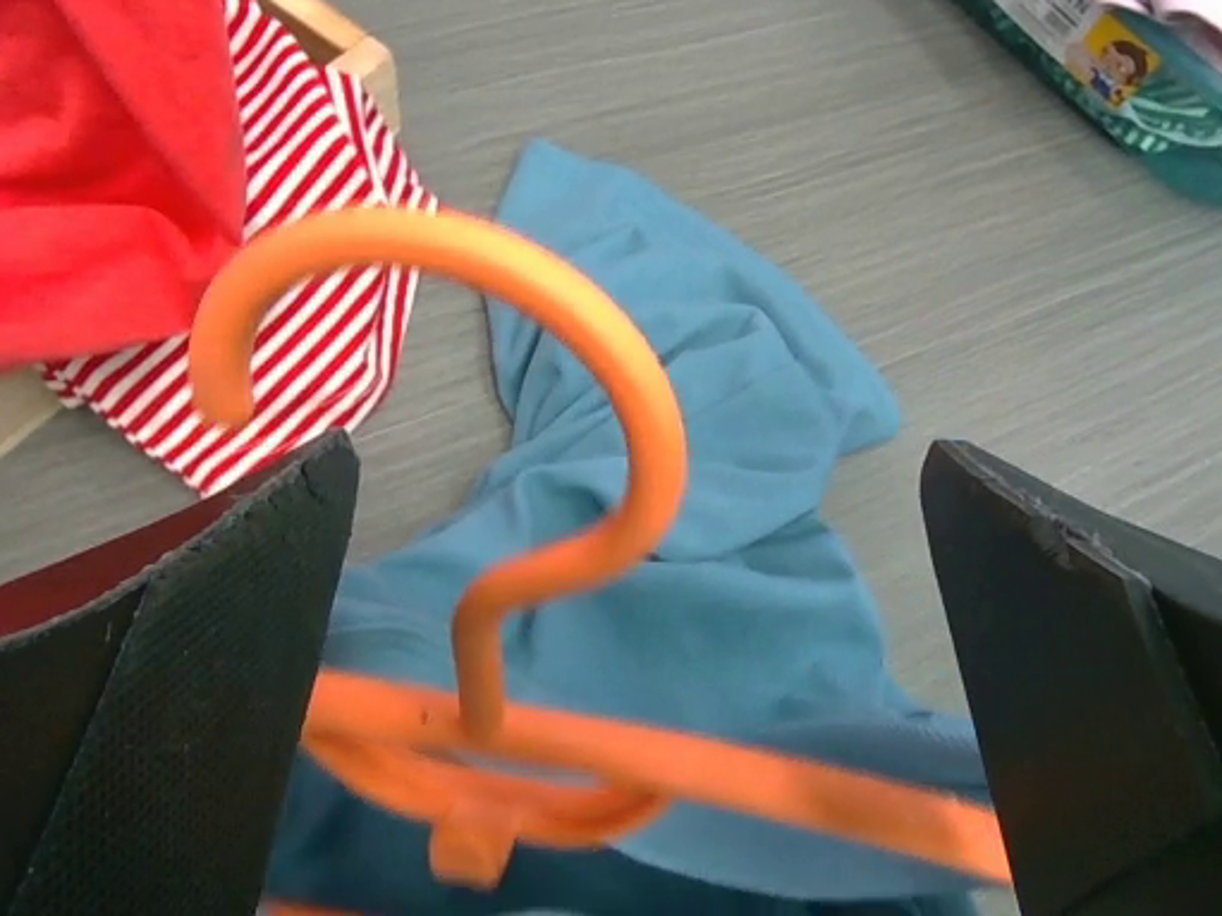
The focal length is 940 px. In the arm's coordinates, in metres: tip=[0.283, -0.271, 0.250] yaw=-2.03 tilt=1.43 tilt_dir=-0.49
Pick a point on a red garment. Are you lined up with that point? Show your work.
Red garment: at (72, 120)
Going straight down, the gripper lands at: (549, 710)
Offset right in the image ~ -0.159 m
Offset up in the image ~ 0.141 m
Image right, in the arm's axes = (cos(yaw), sin(yaw)) = (cos(-2.03), sin(-2.03)) = (-0.443, -0.896)
Image up, in the arm's axes = (-sin(yaw), cos(yaw)) = (0.896, -0.443)
Move = offset right * image right + offset up * image up = -0.159 * (-0.443, -0.896) + 0.141 * (0.896, -0.443) = (0.197, 0.080) m
New position = tip + move = (0.283, -0.271) + (0.197, 0.080) = (0.480, -0.191) m
Distance to move = sqrt(0.197**2 + 0.080**2) = 0.213 m
Lined up (within 0.02 m)? 0.213 >= 0.02, so no
